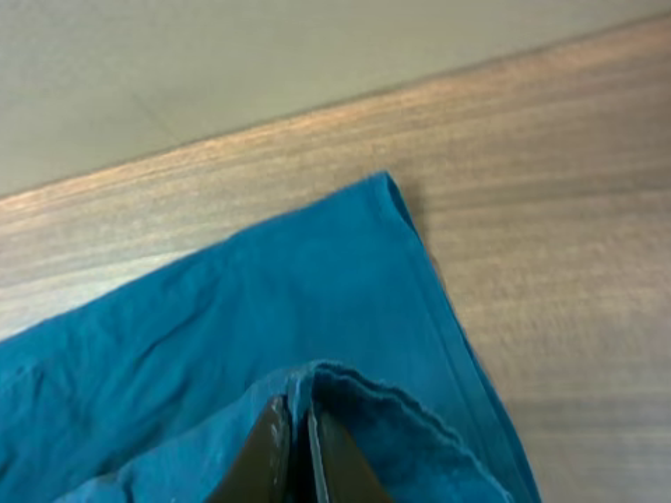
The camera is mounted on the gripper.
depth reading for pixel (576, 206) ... 0.270 m
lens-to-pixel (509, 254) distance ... 0.270 m
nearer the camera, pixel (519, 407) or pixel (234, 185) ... pixel (519, 407)
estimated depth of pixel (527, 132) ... 0.295 m
